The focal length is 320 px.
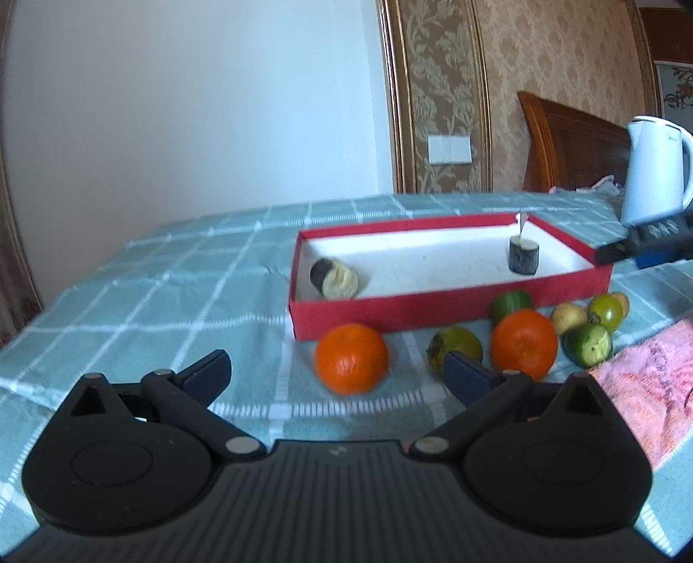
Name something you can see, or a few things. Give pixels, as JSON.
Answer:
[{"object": "pink cloth", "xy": [641, 389]}, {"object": "white kettle", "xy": [654, 177]}]

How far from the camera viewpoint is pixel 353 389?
173 millimetres

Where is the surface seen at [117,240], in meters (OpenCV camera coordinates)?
(-0.661, -0.102, 0.801)

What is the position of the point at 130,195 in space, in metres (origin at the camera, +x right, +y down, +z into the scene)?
(-0.597, -0.228, 0.774)

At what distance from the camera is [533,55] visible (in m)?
0.968

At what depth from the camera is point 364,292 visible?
11.68 inches

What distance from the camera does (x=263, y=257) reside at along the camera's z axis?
1.351 feet

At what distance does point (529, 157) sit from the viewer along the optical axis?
1.065 m

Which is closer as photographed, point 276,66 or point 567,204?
point 567,204

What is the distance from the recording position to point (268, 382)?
198mm

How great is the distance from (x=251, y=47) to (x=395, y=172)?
564 mm

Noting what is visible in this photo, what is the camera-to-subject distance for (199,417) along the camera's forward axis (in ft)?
0.228

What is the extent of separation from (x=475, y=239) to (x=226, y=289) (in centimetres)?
31.7

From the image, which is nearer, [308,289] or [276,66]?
[308,289]

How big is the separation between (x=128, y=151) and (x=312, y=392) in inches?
35.25

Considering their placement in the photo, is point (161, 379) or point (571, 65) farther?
point (571, 65)

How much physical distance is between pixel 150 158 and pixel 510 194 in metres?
0.962

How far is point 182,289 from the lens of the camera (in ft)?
1.124
